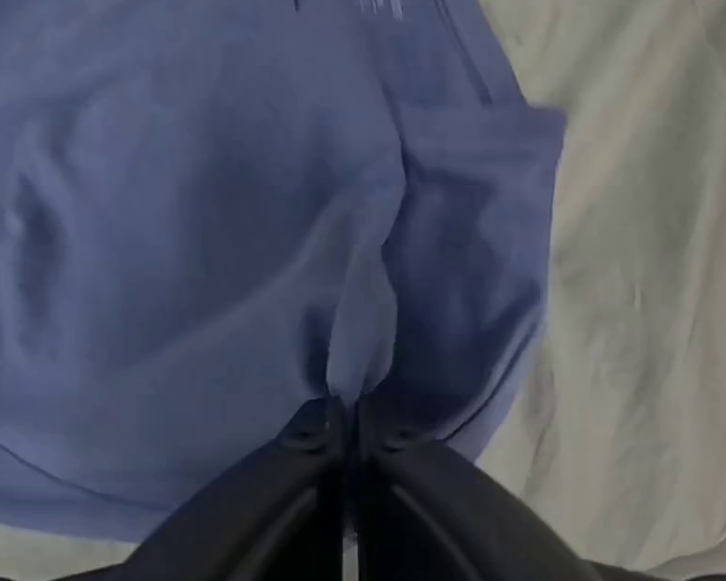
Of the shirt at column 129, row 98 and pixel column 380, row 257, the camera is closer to pixel column 380, row 257.
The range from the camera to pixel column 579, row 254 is 6.4 in.
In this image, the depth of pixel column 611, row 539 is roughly 5.6 in.
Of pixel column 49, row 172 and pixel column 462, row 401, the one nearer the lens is pixel column 462, row 401.
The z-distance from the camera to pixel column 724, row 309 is 5.9 in.
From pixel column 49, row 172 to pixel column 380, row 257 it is 6.6 in.
